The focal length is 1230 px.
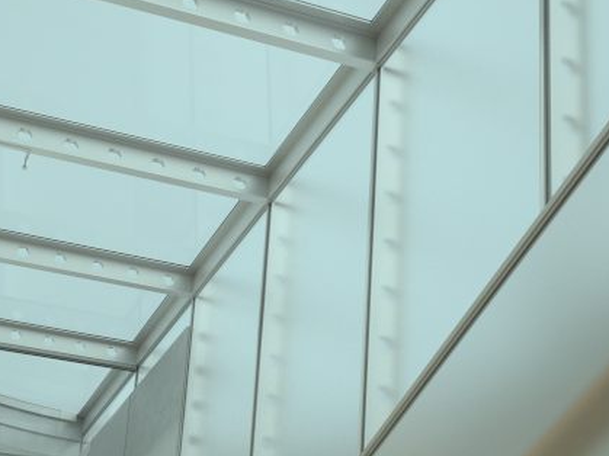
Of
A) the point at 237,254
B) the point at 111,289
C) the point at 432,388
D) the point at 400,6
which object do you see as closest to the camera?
the point at 432,388

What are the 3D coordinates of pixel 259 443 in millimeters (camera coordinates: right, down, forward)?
(-290, 1377, 7863)

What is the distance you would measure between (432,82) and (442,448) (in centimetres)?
483

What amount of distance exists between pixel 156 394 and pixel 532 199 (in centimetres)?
593

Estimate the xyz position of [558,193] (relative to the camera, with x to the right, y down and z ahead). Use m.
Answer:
(0.38, -0.05, 1.93)

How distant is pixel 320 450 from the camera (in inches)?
270

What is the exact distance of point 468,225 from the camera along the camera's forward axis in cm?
587

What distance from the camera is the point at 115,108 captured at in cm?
835

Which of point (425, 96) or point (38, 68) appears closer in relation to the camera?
point (425, 96)

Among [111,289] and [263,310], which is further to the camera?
[111,289]

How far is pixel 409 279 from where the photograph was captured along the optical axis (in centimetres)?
634

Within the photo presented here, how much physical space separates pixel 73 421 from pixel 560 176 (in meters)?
7.06

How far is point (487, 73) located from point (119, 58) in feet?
8.75

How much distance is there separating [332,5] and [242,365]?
2.54m

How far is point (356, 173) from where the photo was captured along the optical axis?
7.45 m

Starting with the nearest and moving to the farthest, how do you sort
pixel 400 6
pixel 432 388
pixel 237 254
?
pixel 432 388
pixel 400 6
pixel 237 254

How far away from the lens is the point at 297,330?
305 inches

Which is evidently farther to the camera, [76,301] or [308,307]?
[76,301]

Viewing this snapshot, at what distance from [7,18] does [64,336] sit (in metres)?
4.59

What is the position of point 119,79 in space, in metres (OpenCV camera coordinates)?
(-1.15, -0.89, 8.07)

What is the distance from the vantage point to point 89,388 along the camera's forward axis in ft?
37.5

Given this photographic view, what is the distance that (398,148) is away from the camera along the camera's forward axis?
22.8ft

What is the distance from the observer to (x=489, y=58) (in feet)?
20.2
